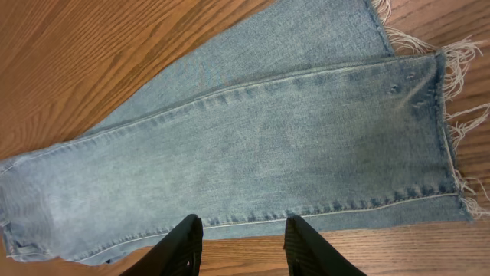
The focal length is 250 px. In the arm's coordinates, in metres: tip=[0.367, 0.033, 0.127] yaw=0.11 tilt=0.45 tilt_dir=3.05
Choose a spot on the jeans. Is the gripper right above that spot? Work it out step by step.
Jeans: at (285, 126)
Where the gripper would land: (312, 129)
Gap right in the picture ≈ -0.024 m
Gap up in the picture ≈ 0.000 m
Picture right, in the arm's axes = (cos(yaw), sin(yaw)) = (cos(0.11), sin(0.11)) = (0.994, 0.110)
Picture up, in the arm's axes = (-sin(yaw), cos(yaw)) = (-0.110, 0.994)
Move = gap right × picture right + gap up × picture up = -0.024 × (0.994, 0.110) + 0.000 × (-0.110, 0.994) = (-0.024, -0.003) m
Goal = tip + move = (0.367, 0.033) + (-0.024, -0.003) = (0.343, 0.030) m
Length of the move = √((-0.024)² + (-0.003)²) = 0.024 m
Lined up (within 0.02 m)? 0.024 ≥ 0.02, so no
